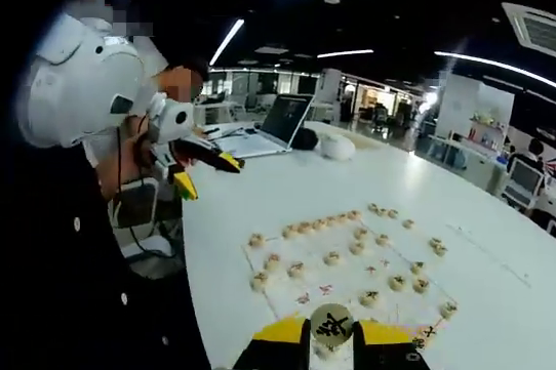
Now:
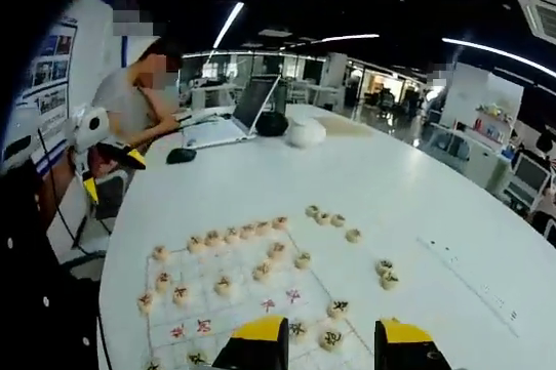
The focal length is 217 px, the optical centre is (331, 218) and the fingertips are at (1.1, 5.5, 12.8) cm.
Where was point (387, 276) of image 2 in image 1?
[439, 247]
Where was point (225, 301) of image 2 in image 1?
[337, 270]
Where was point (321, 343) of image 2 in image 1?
[416, 289]
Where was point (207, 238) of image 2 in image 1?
[300, 226]
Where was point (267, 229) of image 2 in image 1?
[345, 219]
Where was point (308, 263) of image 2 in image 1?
[387, 241]
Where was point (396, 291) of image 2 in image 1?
[448, 258]
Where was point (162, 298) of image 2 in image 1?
[276, 275]
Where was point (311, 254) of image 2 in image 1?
[387, 235]
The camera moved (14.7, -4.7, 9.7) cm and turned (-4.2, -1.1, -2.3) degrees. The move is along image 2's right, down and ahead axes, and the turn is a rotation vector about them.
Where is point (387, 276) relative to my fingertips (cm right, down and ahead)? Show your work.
In image 1: (439, 247)
Lens distortion: too large to triangulate
Estimated depth ~ 30.2 cm
Right of the camera ~ 8.3 cm
Down from the camera ~ 8.5 cm
From the fingertips = (right, down, depth) - fingertips = (8.3, 8.5, 30.2) - (1.1, 5.5, 12.8) = (7.2, 3.0, 17.4) cm
Between the fingers? no
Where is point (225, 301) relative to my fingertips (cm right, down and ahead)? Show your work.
In image 1: (337, 270)
Lens distortion: too large to triangulate
Estimated depth ~ 23.5 cm
Right of the camera ~ -13.3 cm
Down from the camera ~ 10.5 cm
From the fingertips = (right, down, depth) - fingertips = (-13.3, 10.5, 23.5) - (1.1, 5.5, 12.8) = (-14.4, 5.0, 10.7) cm
Between the fingers? no
